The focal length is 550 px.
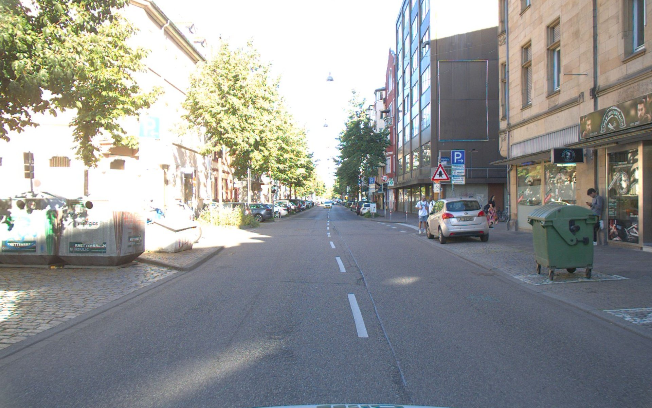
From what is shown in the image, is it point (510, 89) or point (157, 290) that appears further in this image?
point (510, 89)

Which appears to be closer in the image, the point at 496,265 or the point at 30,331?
the point at 30,331

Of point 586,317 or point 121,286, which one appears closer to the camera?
point 586,317

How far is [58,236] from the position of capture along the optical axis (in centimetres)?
1236

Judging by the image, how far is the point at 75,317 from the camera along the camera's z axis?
7.34 meters

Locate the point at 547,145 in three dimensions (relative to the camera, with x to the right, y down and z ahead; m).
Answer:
(8.23, -2.00, 20.81)

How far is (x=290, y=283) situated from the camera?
34.1 ft

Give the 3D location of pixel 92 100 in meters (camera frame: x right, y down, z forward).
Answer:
(-7.60, -3.03, 17.48)

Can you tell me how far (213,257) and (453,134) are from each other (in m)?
33.7

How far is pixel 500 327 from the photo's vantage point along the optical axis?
680cm

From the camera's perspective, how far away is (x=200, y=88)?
34.8 m

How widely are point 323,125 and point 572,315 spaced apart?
3993 centimetres

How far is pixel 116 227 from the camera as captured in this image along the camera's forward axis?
39.9 ft

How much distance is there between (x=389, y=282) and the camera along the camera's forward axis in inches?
416

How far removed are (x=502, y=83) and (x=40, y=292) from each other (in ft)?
75.7

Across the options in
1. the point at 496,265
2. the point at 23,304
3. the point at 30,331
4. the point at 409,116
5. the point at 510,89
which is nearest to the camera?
the point at 30,331

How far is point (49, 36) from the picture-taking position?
25.2ft

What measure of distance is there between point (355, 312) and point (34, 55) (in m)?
5.76

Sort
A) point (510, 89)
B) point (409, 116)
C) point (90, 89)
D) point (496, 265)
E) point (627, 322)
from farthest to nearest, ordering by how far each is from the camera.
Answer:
point (409, 116), point (510, 89), point (90, 89), point (496, 265), point (627, 322)

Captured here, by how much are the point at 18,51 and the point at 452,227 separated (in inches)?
600

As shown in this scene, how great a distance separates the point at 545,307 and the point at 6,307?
7844 mm

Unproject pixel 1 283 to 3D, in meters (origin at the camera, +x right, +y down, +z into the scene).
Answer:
(-5.99, 1.43, 9.97)

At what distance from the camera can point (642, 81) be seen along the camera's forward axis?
14721 millimetres
